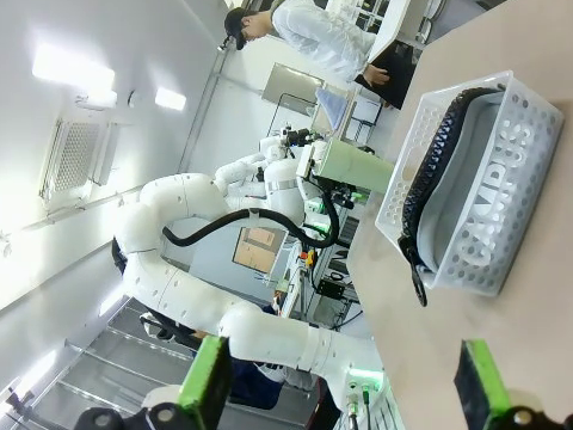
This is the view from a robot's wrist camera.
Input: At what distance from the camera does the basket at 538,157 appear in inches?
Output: Close to 13.8 inches.
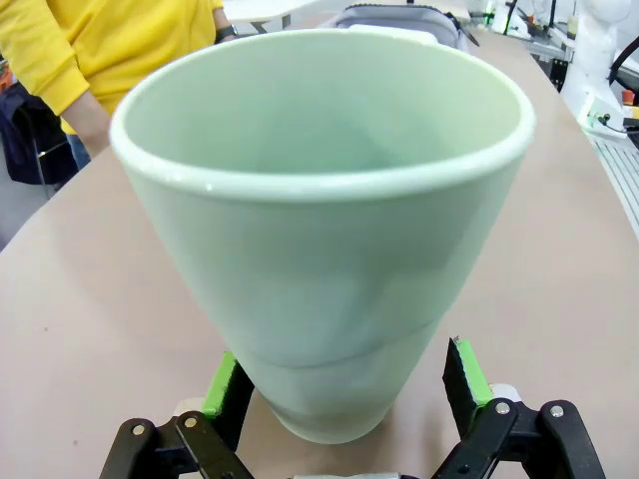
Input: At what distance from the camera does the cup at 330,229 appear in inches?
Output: Close to 2.0 inches.
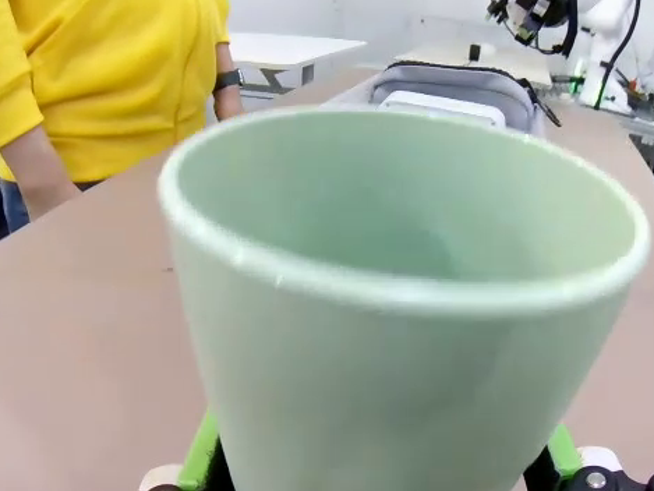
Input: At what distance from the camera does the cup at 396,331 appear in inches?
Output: Close to 2.0 inches.
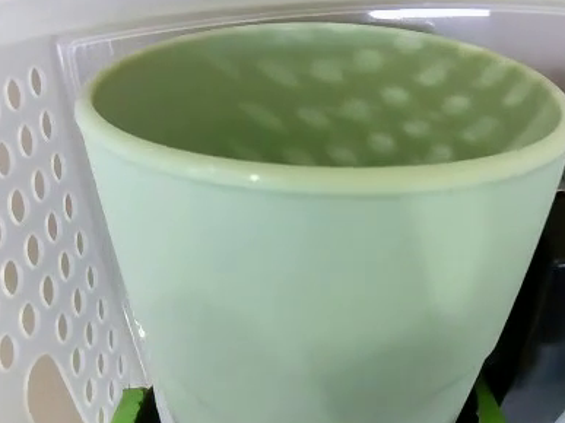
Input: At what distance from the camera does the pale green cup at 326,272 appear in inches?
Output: Close to 2.6 inches.
